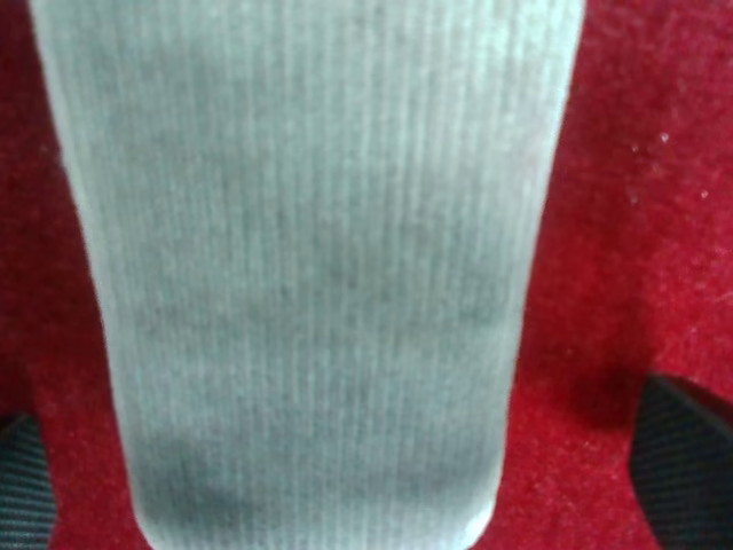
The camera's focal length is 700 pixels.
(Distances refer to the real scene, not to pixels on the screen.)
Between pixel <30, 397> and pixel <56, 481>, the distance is 2.0 cm.
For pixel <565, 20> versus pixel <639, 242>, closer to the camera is pixel <565, 20>.
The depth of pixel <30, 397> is 12.1 cm.
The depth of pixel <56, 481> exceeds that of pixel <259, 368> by 3.8 cm.
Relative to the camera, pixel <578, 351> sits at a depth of 12.4 cm.
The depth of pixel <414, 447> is 10.0 cm.
